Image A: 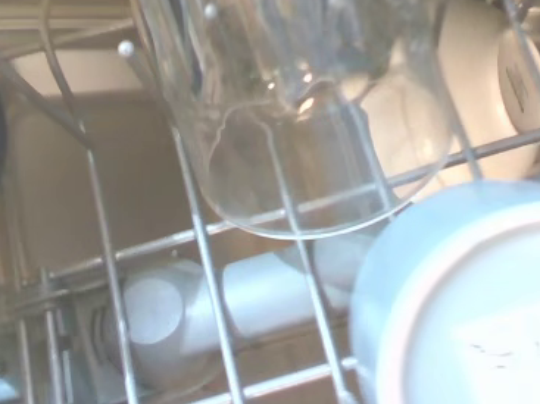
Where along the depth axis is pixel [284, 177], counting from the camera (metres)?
0.257
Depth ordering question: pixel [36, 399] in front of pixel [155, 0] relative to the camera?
No.
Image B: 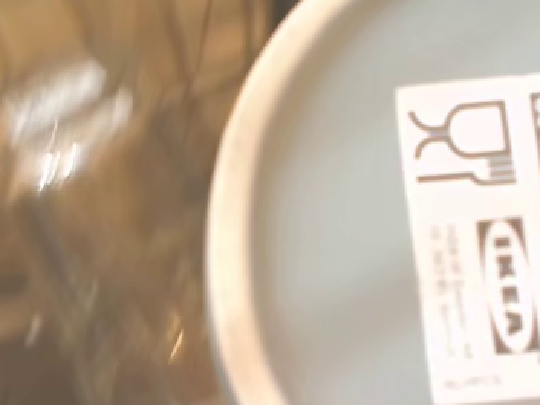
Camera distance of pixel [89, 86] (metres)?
0.311
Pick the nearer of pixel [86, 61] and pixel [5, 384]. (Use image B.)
pixel [86, 61]
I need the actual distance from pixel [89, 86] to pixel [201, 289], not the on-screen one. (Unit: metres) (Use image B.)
0.085
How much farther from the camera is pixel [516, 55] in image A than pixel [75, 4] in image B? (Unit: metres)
0.212
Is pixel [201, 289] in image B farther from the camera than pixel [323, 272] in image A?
Yes.
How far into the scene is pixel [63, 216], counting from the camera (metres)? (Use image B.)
0.314
